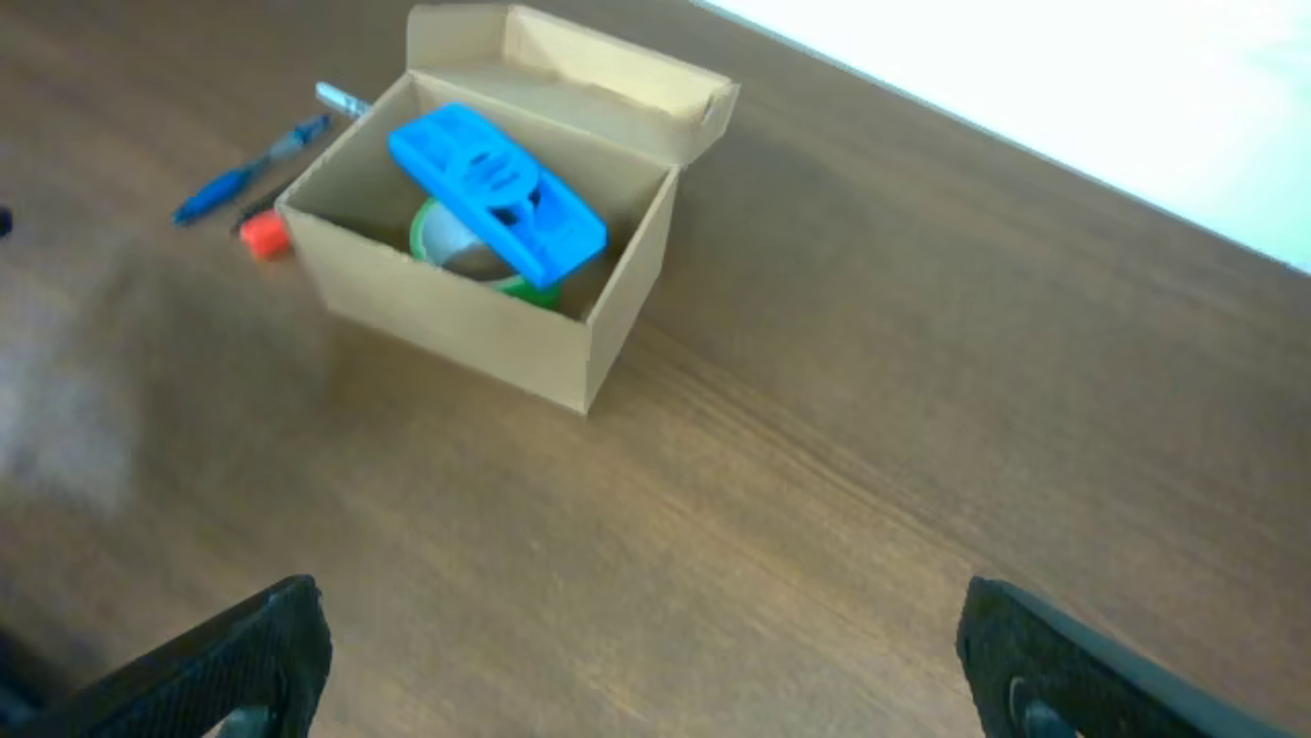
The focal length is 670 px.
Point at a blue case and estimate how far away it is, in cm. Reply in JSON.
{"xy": [476, 171], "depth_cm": 39.1}
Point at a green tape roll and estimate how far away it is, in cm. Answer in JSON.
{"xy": [443, 238], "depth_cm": 41.8}
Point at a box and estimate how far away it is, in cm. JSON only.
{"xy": [617, 111], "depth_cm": 49.6}
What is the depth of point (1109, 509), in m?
0.435
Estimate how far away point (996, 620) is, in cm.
8.6
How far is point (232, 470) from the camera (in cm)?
38.8
